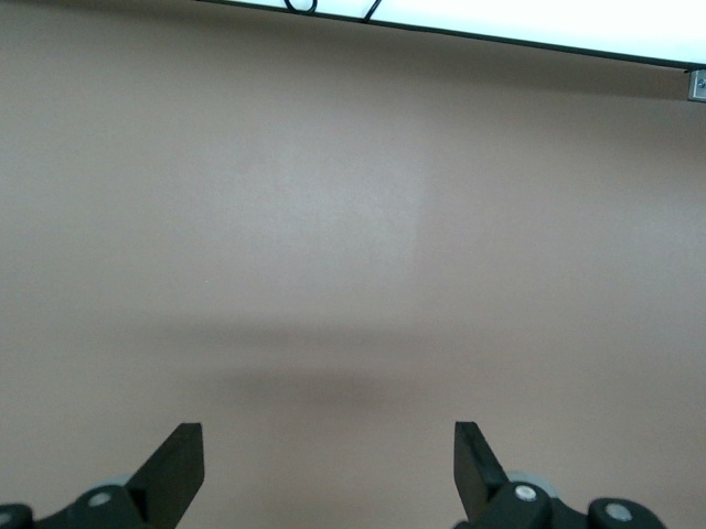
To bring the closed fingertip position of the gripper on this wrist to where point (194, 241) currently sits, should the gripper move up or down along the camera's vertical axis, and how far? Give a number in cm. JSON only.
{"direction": "up", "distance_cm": 9.8}

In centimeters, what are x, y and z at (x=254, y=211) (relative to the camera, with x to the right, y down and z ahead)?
(-13.5, -7.7, 56.5)

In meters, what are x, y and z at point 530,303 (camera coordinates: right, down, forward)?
(0.247, 0.049, 0.607)

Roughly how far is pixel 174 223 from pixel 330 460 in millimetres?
380

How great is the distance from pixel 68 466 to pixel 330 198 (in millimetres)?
487

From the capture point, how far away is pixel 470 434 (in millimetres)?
136

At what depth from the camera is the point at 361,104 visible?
0.576 m

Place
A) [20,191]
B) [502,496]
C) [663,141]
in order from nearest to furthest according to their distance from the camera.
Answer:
1. [502,496]
2. [20,191]
3. [663,141]

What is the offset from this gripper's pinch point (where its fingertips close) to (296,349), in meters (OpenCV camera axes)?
(-0.071, 0.046, 0.411)

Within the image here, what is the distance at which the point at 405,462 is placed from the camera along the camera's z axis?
59.4cm

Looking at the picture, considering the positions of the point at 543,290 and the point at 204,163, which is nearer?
the point at 204,163

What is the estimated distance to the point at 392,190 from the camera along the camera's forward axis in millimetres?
583

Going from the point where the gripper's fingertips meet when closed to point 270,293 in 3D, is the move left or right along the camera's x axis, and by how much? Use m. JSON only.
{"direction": "left", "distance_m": 0.104}

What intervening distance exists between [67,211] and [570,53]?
2.352 ft

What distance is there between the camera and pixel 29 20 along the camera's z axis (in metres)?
0.531

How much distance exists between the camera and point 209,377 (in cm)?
56.4

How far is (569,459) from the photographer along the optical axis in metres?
0.619

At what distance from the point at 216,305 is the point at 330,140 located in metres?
0.267

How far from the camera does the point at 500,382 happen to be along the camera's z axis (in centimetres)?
60.5

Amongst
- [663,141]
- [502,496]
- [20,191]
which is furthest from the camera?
[663,141]

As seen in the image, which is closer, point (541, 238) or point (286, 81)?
point (286, 81)

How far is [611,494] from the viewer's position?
24.67 inches

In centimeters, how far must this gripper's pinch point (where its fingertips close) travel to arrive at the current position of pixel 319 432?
44.8

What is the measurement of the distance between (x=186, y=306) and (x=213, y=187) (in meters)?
0.160

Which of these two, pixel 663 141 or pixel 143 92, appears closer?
pixel 143 92

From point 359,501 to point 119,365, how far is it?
0.371 meters

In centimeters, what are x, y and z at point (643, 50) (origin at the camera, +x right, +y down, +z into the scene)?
(39.9, -30.5, 58.9)
